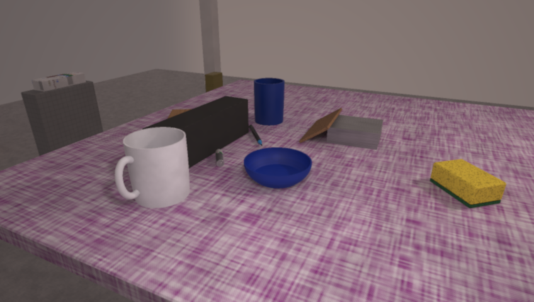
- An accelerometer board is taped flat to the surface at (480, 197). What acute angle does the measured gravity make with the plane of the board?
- Roughly 0 degrees.
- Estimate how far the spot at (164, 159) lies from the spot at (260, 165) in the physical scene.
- Roughly 0.191 metres.
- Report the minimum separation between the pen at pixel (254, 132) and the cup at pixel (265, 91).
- Roughly 0.031 metres.
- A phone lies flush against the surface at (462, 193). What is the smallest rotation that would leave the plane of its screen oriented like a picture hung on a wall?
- Roughly 1 degree.
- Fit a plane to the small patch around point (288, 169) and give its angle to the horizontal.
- Roughly 0 degrees.
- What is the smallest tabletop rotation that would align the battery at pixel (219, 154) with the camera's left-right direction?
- Roughly 80 degrees.
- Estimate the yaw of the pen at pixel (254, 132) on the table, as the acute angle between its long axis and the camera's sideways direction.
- Roughly 77 degrees.
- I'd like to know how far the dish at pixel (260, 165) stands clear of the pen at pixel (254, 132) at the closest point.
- Roughly 0.079 metres.
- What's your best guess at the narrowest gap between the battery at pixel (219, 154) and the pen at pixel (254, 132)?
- Roughly 0.085 metres.
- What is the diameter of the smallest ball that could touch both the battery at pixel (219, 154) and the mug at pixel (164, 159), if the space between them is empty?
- Roughly 0.076 metres.
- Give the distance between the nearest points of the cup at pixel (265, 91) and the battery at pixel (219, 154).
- Roughly 0.195 metres.
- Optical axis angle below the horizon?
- Roughly 24 degrees.
